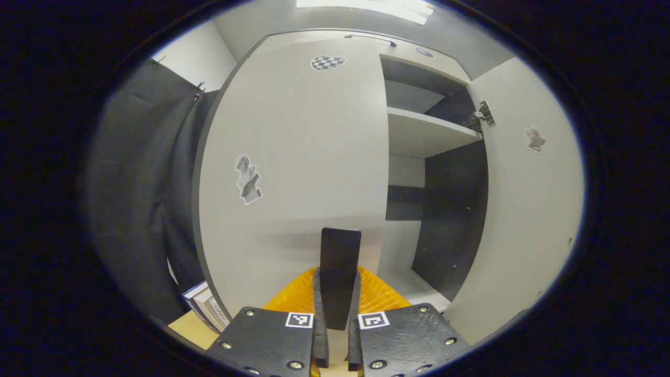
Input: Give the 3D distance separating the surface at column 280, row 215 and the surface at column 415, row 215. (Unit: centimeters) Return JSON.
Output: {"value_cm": 35.9}
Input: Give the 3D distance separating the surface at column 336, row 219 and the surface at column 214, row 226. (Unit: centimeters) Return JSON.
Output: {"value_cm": 15.4}
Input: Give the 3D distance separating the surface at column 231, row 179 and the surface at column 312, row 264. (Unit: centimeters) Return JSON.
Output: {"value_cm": 14.3}
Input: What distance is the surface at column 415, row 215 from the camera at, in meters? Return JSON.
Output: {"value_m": 0.399}
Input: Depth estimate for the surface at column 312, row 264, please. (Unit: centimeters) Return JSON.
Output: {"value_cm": 16.8}
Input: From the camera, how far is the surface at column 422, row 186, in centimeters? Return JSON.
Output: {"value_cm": 39.8}
